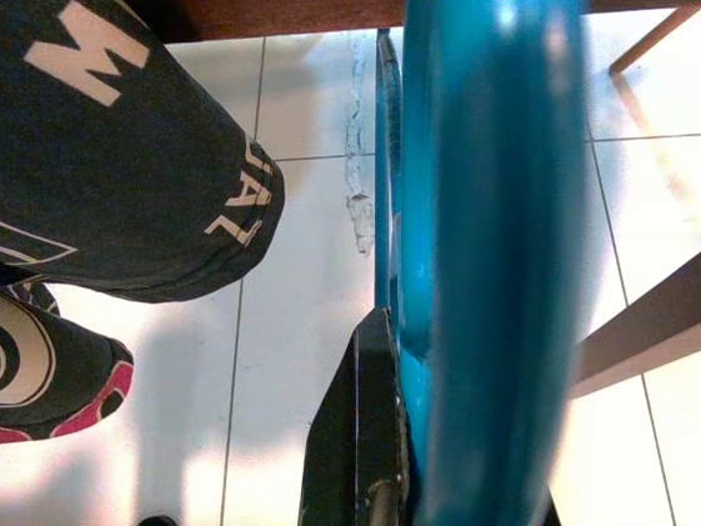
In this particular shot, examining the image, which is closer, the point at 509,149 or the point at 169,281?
the point at 509,149

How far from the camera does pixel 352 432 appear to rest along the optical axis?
7.0cm

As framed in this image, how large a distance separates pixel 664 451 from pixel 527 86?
70.3cm

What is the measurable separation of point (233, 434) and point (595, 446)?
453mm

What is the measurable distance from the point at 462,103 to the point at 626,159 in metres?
0.814

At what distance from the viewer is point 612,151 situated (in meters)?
0.746

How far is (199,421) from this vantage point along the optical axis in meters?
0.667

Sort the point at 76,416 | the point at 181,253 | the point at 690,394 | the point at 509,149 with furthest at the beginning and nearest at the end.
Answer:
the point at 690,394
the point at 76,416
the point at 181,253
the point at 509,149

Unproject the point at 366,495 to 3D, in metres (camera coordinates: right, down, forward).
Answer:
(0.002, 0.029, 0.063)

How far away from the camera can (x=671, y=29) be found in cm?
76.6

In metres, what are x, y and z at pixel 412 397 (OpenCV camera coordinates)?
(0.009, 0.019, 0.072)

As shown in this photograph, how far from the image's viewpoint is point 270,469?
636 millimetres

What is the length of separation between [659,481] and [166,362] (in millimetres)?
638

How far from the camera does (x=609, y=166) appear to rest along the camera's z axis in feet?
2.427

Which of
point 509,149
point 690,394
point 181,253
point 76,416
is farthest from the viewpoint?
point 690,394

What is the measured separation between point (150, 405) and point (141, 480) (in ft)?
0.303

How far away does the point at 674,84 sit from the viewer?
769mm

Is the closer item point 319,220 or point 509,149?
point 509,149

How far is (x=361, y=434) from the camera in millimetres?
69

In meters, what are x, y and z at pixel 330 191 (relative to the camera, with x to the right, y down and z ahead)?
(-0.030, -0.111, 0.777)

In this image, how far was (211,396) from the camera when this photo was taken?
26.71 inches

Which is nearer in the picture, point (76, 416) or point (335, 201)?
point (76, 416)
